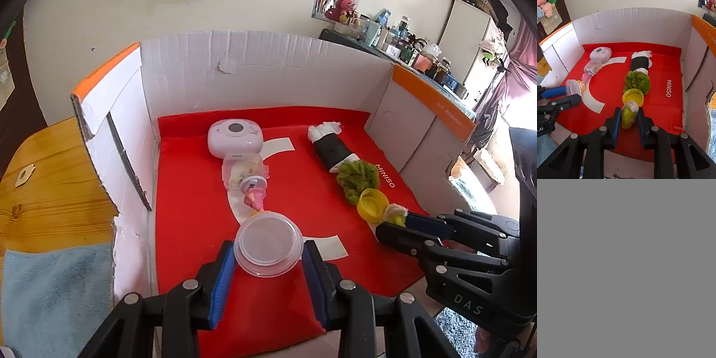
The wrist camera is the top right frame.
I'd like the distance from the camera to the fuzzy ball at (629, 113). A rough figure will do.
Approximately 11cm.
I'd like the distance from the camera to the red mat at (660, 111). A rough figure will do.
Approximately 13cm.
I'd like the distance from the camera to the black roll at (640, 61). A rough figure will do.
Approximately 17cm.
I'd like the distance from the camera to the green pompom at (637, 82). A rough figure will do.
Approximately 14cm.
I'd like the distance from the camera to the doll at (581, 84). A rough figure will do.
Approximately 16cm.
I'd like the distance from the camera to the bottle at (592, 67). A rough figure will do.
Approximately 18cm.
